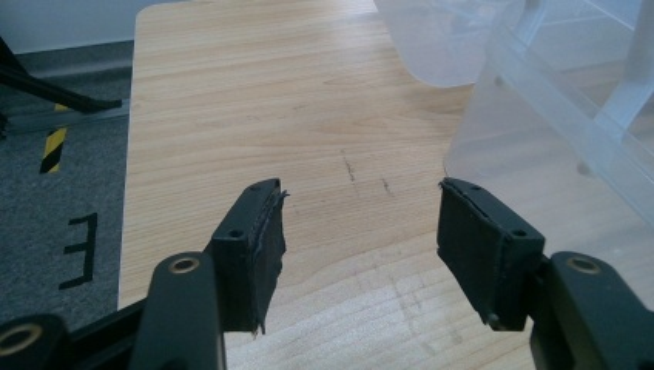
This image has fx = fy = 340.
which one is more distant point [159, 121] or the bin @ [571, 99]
point [159, 121]
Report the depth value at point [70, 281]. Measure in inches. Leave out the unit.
30.2
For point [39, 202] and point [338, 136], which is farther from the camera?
point [39, 202]
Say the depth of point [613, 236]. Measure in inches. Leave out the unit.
5.4
